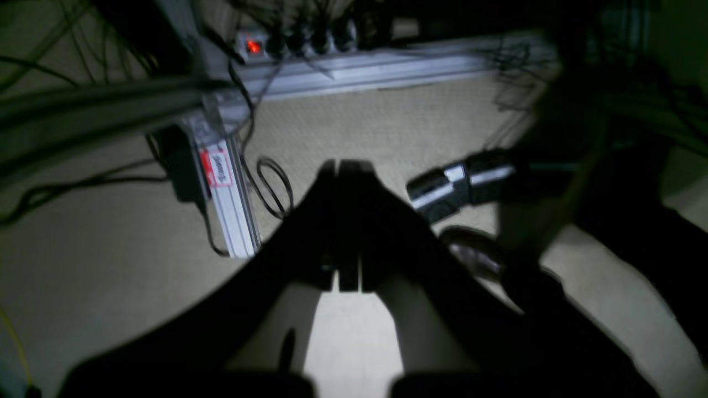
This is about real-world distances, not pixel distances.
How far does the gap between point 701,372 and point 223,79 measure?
1890mm

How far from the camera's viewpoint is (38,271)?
84.2 centimetres

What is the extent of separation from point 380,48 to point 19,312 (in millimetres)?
1271

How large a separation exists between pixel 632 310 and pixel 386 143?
97.9 centimetres

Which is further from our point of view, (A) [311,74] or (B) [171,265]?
(B) [171,265]

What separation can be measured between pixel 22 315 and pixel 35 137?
42.05 inches

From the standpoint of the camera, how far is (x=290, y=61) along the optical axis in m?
0.606

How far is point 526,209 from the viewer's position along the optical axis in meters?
0.779

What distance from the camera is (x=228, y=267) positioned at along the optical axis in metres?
0.874

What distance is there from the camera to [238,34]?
615 mm

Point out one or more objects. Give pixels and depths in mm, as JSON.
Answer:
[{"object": "metal rail", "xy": [230, 205], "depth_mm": 740}]

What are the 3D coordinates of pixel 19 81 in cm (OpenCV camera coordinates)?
(-76.7, -27.0, 67.6)

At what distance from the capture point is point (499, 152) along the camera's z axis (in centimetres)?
71.2

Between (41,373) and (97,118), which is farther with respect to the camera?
(41,373)

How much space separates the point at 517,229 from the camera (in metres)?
0.803

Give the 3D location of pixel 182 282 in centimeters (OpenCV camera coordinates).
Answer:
(-50.6, 24.3, 88.6)

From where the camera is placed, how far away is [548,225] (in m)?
0.804

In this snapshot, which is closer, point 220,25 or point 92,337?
point 220,25
